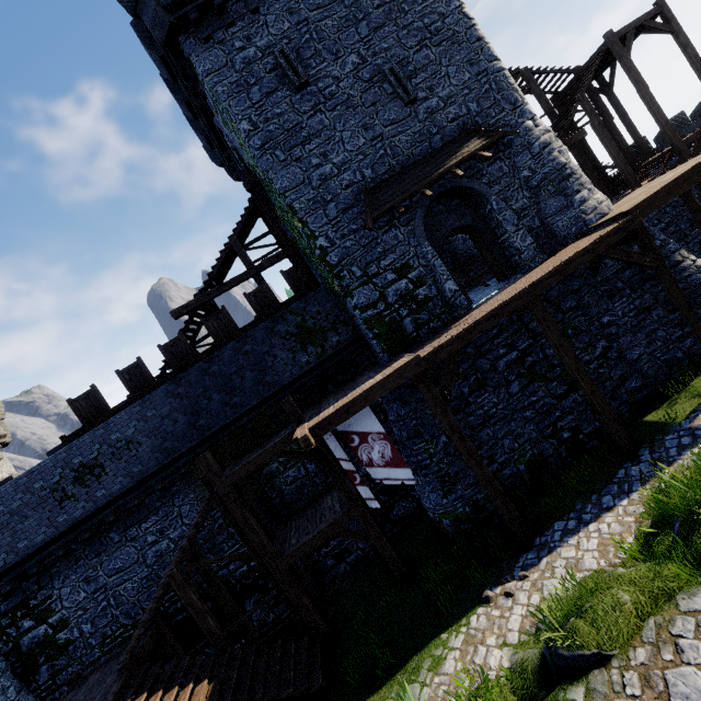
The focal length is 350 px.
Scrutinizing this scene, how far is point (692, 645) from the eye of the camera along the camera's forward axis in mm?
4305

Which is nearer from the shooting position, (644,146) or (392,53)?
(392,53)

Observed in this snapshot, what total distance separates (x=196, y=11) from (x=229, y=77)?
89.2 inches

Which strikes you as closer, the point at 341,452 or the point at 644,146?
the point at 341,452

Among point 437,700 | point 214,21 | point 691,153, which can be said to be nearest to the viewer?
point 437,700

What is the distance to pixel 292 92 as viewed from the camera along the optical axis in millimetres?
12625

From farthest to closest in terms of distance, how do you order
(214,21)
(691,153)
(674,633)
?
1. (691,153)
2. (214,21)
3. (674,633)

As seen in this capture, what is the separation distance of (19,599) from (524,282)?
2081cm

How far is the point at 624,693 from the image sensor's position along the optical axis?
445 cm

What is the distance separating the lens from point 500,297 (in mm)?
11164

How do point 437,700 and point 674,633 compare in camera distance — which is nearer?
point 674,633

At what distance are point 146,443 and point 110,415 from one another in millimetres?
2232

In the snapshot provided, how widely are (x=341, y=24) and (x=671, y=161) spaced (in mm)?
18154

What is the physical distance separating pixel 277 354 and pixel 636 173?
2064 cm

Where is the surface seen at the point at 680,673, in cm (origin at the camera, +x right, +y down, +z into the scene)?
(396, 387, 420)

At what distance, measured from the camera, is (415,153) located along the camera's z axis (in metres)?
12.9

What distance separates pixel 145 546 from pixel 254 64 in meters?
18.4

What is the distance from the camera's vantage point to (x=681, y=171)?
11.1 meters

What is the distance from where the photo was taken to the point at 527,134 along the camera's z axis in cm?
1301

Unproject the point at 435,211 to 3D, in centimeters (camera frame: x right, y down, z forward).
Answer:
(332, -542, 1371)

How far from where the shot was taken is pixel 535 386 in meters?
12.1

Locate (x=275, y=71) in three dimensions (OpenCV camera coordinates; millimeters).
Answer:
(-2698, -10022, 12602)

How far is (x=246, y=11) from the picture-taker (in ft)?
41.3
